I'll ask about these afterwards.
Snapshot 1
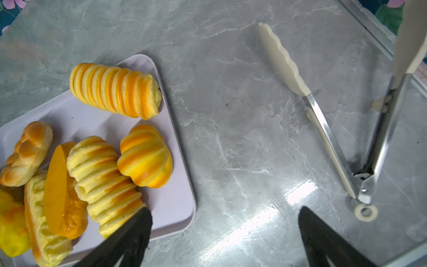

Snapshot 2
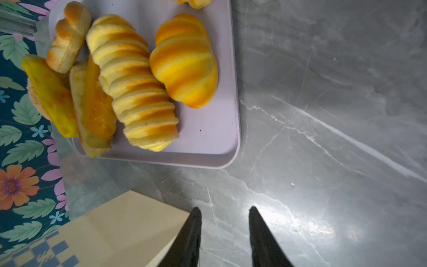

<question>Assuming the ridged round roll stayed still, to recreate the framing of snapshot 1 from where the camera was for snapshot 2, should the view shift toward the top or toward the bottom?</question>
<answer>Toward the top.</answer>
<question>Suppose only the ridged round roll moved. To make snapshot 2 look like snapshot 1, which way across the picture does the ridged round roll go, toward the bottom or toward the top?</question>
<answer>Toward the bottom.</answer>
